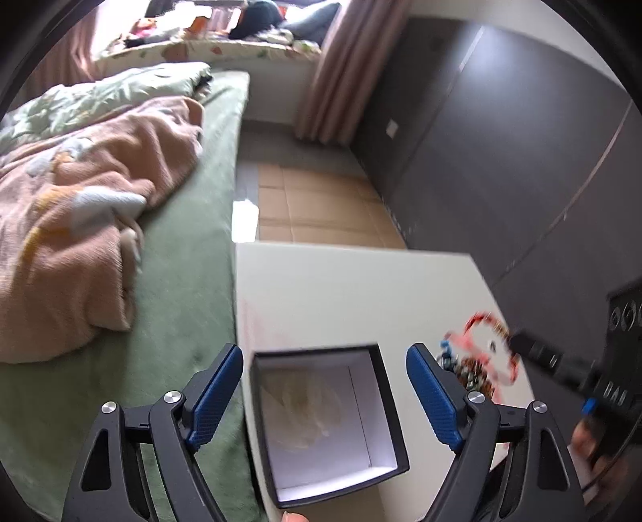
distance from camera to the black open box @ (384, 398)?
0.181 m.
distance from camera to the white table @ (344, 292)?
0.300 m.
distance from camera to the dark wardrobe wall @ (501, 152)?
0.613 m.
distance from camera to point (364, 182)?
1.420 m.
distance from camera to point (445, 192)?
0.901 m.
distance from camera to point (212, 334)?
0.220 m.
